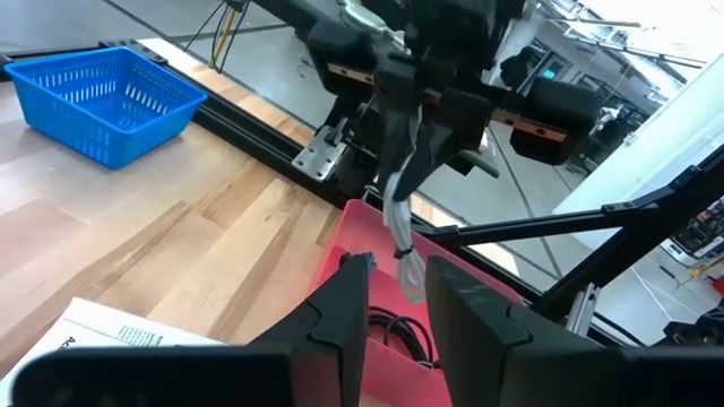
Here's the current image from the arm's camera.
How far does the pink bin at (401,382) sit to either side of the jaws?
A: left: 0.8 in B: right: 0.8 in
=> B: right: 0.8 in
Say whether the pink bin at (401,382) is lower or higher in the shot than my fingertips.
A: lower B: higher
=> A: lower
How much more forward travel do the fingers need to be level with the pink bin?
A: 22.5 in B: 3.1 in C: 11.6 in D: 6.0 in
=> D: 6.0 in
